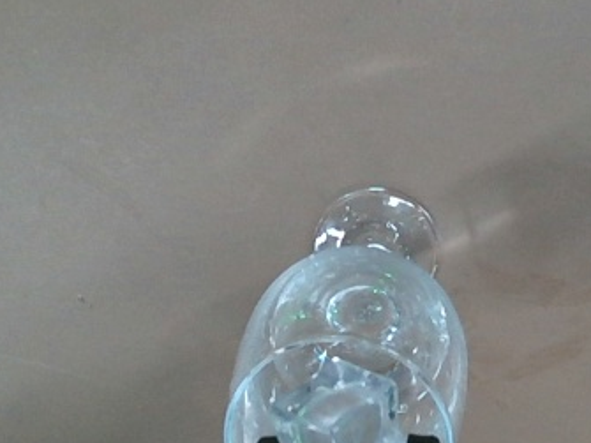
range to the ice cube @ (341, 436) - 164 millimetres
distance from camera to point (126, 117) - 378 millimetres
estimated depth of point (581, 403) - 371 millimetres
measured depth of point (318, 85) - 356 millimetres
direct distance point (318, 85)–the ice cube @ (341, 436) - 227 millimetres
